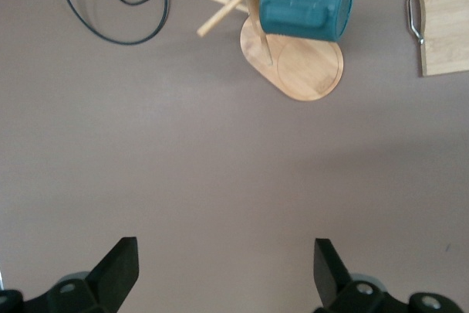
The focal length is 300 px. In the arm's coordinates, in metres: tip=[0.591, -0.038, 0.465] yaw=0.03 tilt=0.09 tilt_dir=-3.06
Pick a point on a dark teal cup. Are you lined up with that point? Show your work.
Dark teal cup: pixel (302, 4)
Spot straight below the gripper: (261, 151)
Gap right in the picture ≈ 0.063 m
Gap up in the picture ≈ 0.205 m
Picture right, in the arm's axes = (cos(yaw), sin(yaw)) = (cos(0.03), sin(0.03)) = (1.000, 0.030)
Picture up, in the arm's axes = (-sin(yaw), cos(yaw)) = (-0.030, 1.000)
Move = gap right × picture right + gap up × picture up = 0.063 × (1.000, 0.030) + 0.205 × (-0.030, 1.000) = (0.057, 0.207) m
Target = tip + move = (0.591, -0.038) + (0.057, 0.207) = (0.648, 0.169) m
Length of the move = √(0.057² + 0.207²) = 0.215 m
Lined up (within 0.02 m)? 0.215 ≥ 0.02, so no
